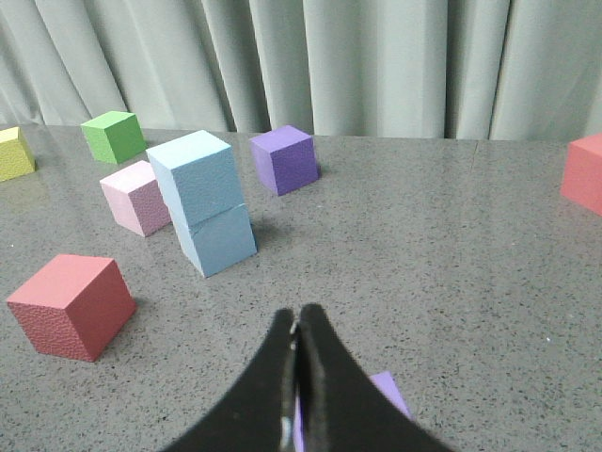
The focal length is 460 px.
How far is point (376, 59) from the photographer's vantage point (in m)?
0.65

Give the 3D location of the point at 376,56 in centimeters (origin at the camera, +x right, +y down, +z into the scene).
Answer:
(10.9, -22.0, 64.4)

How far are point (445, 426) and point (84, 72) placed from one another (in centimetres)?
80.7

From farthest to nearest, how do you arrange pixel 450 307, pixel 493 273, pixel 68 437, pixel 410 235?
pixel 410 235
pixel 493 273
pixel 450 307
pixel 68 437

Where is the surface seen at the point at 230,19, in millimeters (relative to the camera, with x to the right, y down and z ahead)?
(-100, -292, 697)

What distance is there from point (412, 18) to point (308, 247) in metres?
0.32

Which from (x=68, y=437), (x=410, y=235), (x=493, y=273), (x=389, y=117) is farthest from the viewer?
(x=389, y=117)

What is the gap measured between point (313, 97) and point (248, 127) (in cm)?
13.6

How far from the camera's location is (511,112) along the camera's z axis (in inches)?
23.47

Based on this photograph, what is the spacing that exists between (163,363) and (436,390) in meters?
0.21

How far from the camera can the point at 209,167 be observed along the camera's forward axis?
410mm

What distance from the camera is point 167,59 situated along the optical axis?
751mm

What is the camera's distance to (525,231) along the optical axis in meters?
0.45

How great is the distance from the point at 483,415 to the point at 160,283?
30.6cm

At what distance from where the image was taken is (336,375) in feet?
0.27

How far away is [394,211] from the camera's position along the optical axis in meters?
0.51

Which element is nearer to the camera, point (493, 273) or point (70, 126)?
point (493, 273)

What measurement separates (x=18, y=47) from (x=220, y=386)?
86.8cm

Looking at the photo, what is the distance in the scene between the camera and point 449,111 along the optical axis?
653 mm

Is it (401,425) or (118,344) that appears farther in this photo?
(118,344)

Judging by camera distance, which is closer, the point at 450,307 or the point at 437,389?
the point at 437,389

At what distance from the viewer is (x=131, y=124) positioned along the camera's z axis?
28.64 inches

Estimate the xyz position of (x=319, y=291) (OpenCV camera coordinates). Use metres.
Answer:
(0.019, 0.068, 0.415)
